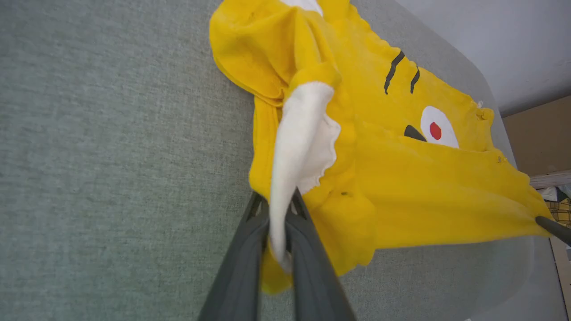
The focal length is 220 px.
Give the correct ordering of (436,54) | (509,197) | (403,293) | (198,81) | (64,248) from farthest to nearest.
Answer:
(436,54) > (509,197) > (403,293) > (198,81) > (64,248)

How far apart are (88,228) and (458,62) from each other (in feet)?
1.698

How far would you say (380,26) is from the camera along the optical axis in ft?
0.866

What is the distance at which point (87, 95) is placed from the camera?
10.8 cm

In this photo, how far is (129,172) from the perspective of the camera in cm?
11.2

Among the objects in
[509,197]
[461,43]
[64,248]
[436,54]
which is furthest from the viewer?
[461,43]

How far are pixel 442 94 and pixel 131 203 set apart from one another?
1.120 ft

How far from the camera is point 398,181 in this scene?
0.185 metres

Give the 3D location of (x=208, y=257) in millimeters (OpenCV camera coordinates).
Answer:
(-43, 58, 125)

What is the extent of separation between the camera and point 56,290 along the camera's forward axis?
0.094 m

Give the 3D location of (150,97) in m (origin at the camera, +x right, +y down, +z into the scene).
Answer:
(-0.075, -0.032, 0.122)

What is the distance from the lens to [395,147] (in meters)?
0.186

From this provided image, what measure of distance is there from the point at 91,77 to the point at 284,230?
0.124 metres

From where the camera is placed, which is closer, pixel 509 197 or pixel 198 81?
pixel 198 81

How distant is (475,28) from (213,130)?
747mm

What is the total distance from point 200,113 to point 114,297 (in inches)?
4.10

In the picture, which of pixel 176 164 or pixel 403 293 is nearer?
pixel 176 164

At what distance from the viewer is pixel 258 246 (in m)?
0.068

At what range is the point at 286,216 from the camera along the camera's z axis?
0.266 feet

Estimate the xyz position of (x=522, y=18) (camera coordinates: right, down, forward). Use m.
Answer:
(0.587, -0.339, 0.499)

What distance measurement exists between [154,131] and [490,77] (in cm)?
99.7

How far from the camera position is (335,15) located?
202 millimetres

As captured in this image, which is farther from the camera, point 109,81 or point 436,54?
point 436,54
